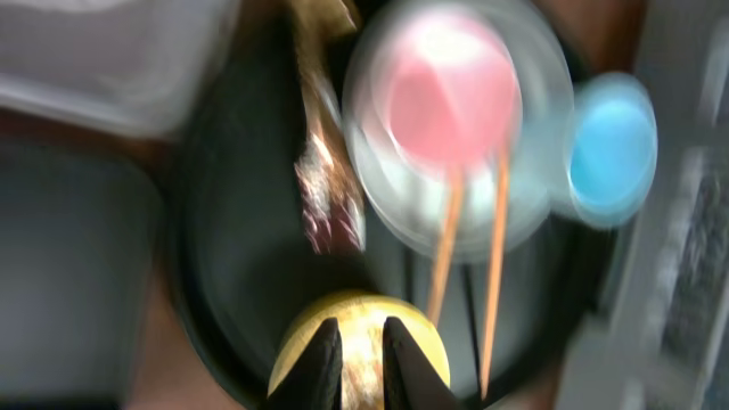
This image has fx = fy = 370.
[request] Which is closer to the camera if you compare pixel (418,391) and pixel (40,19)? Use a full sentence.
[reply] Of pixel (418,391) and pixel (40,19), the lower depth value goes to pixel (418,391).
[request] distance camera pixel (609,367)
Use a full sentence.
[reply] Pixel (609,367) has a depth from the camera of 32.4cm.
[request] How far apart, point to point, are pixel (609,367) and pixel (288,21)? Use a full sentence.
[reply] In the real scene, pixel (609,367) and pixel (288,21) are separated by 38.2cm, point to point.
